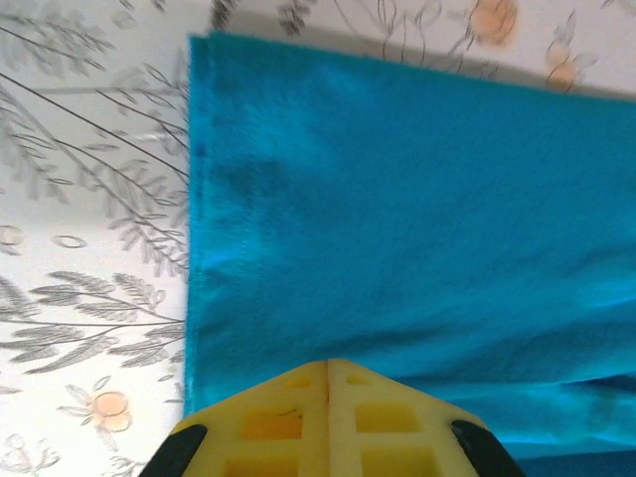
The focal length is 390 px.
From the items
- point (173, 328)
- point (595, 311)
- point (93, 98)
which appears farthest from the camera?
point (595, 311)

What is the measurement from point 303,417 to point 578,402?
0.597ft

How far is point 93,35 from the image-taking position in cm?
10.9

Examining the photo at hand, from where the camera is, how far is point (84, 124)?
0.11 meters

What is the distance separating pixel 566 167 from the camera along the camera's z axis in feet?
0.48

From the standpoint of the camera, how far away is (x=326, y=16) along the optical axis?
0.12 metres

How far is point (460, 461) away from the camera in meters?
0.05

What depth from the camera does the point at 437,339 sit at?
159mm

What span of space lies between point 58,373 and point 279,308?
0.257ft

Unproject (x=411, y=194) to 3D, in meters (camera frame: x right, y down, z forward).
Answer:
(0.032, -0.016, 0.138)

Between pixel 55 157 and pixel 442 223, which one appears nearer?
pixel 55 157

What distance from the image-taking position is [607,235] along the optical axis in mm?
162

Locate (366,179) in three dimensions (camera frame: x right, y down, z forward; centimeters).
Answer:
(1.5, -2.1, 13.4)

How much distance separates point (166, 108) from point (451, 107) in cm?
9.2

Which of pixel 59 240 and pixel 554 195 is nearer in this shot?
pixel 59 240

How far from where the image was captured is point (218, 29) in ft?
0.38

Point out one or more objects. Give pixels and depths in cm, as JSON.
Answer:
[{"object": "cloth", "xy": [417, 199], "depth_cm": 13.9}]
